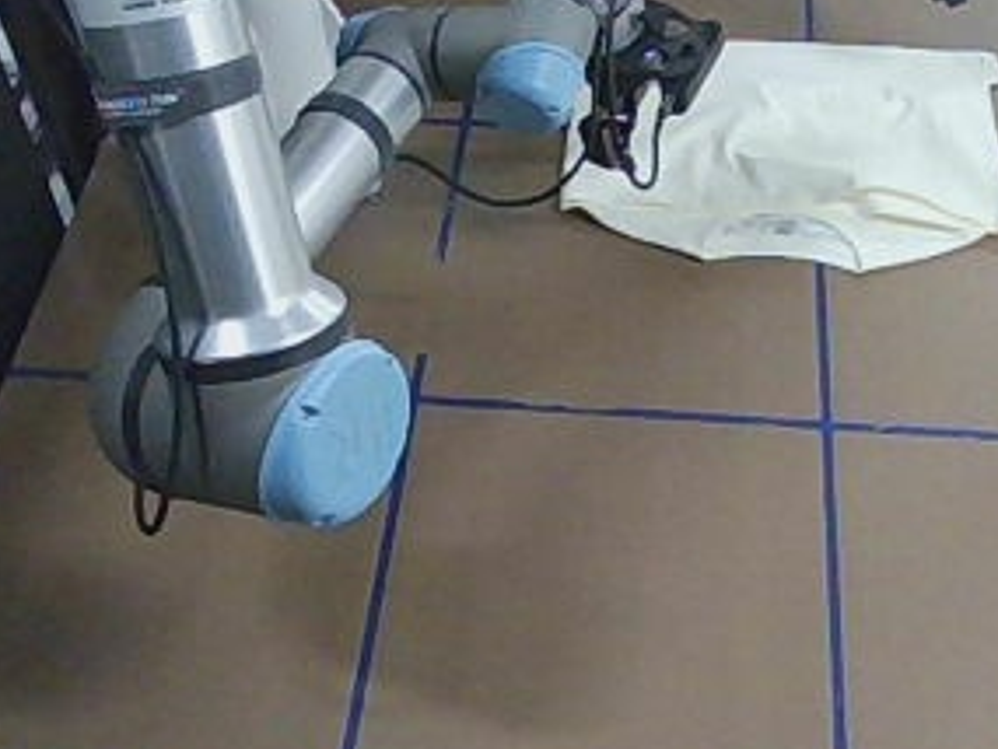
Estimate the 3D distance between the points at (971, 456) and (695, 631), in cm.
32.4
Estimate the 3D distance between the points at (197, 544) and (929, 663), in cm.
64.9
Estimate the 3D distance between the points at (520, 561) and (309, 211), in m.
0.363
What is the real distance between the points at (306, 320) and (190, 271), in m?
0.070
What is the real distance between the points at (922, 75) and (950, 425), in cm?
49.9
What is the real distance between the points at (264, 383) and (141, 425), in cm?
10.8
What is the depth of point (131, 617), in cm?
111.8
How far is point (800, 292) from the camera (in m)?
1.332
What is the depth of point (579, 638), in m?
1.103
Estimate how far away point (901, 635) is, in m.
1.110
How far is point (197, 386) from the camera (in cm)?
75.4
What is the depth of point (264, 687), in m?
1.079
